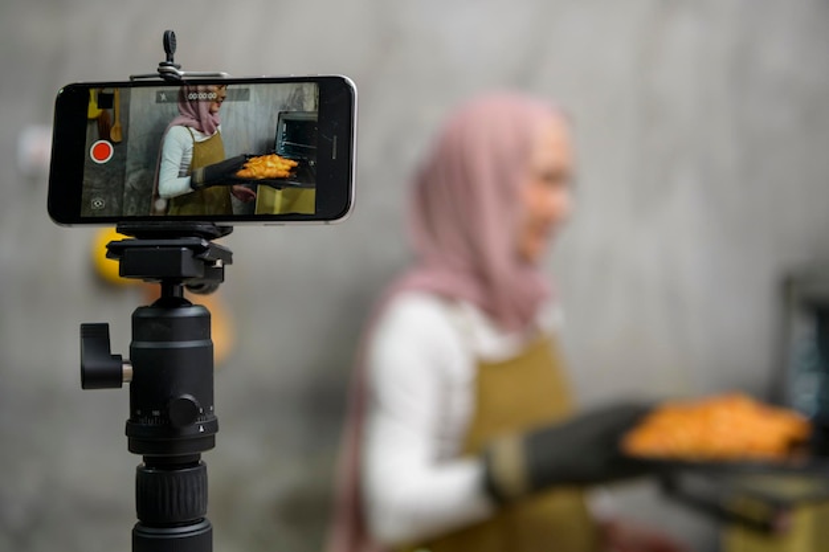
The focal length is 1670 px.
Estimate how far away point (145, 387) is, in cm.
74.4
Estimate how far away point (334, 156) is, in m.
0.774
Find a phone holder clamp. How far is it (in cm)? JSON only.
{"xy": [175, 68], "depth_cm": 77.4}
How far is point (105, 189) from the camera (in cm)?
77.4
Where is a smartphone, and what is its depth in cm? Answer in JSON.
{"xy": [204, 150], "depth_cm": 77.4}
